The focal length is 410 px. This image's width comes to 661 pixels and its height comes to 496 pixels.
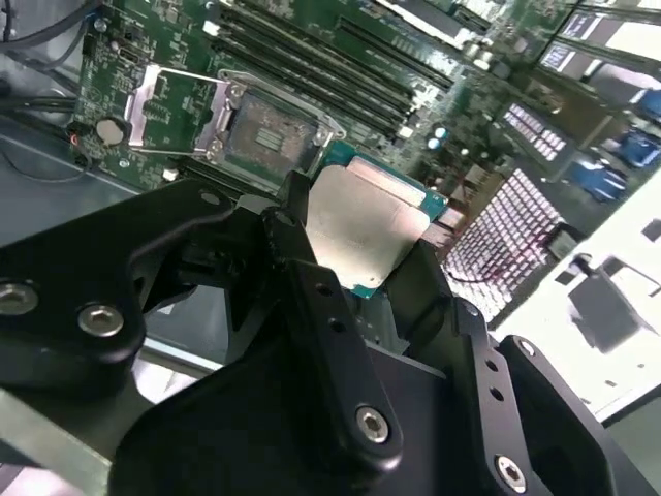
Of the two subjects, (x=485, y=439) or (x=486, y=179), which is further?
(x=486, y=179)

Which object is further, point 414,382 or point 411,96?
point 411,96

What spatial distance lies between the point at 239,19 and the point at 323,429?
0.280 meters

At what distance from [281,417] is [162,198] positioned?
5.9 cm

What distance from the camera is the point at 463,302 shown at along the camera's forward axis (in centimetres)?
12.5

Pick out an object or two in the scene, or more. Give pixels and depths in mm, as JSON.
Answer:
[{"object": "square cpu socket", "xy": [271, 132], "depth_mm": 314}]

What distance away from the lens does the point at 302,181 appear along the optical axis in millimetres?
142

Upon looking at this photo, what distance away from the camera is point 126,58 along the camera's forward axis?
11.13 inches

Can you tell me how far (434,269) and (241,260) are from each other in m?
0.067

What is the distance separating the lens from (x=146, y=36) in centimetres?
28.3

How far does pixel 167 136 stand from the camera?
12.68 inches

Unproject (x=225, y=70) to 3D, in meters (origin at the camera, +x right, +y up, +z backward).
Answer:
(-0.074, 0.125, -0.292)

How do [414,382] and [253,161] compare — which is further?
[253,161]

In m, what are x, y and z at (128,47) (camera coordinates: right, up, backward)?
(-0.141, 0.140, -0.286)

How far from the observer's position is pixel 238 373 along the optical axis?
0.071m

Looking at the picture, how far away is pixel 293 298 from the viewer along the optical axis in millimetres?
84

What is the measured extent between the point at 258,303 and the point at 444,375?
0.047 meters

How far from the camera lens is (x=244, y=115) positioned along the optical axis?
30.6 centimetres
